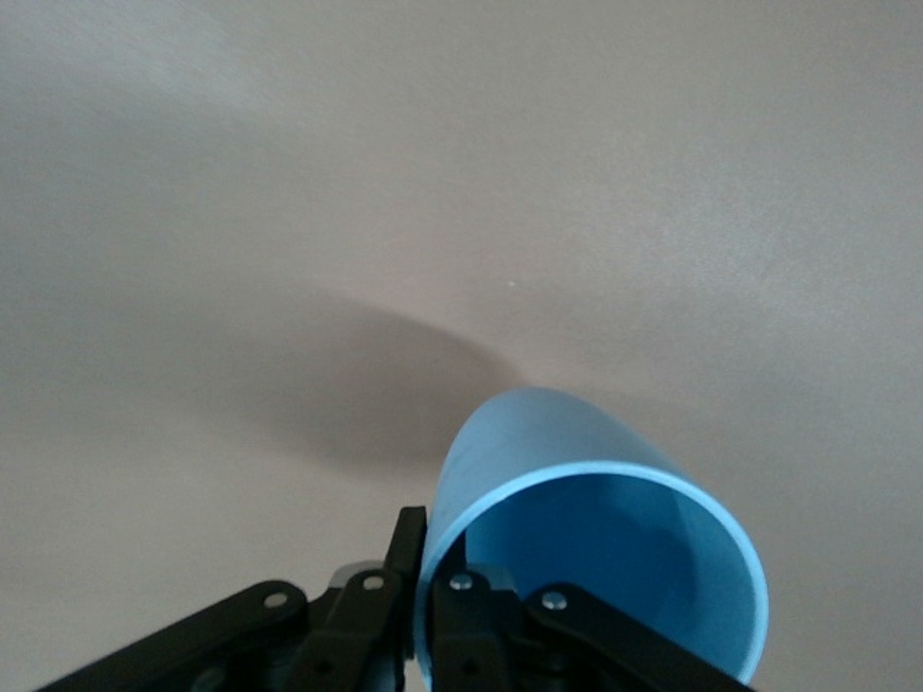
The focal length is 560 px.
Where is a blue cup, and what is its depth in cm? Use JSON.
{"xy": [555, 493], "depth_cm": 22.3}
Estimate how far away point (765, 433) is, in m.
0.25
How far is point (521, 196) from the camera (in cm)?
22.2
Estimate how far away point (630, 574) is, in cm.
17.2
